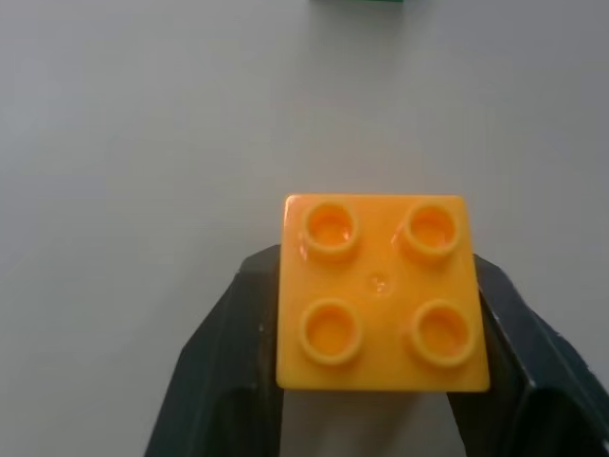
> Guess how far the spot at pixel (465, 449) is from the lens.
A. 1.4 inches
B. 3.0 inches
B.
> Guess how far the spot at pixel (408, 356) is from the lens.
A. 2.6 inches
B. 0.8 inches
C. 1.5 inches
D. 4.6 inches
A.
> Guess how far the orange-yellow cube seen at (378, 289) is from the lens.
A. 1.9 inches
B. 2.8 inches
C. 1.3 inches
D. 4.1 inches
B.
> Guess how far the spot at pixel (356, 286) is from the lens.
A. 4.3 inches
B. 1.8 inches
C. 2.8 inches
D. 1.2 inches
C.
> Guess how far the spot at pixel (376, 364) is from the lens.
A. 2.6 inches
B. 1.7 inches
A.
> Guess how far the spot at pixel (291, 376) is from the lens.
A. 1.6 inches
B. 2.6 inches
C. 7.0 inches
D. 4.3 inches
B.
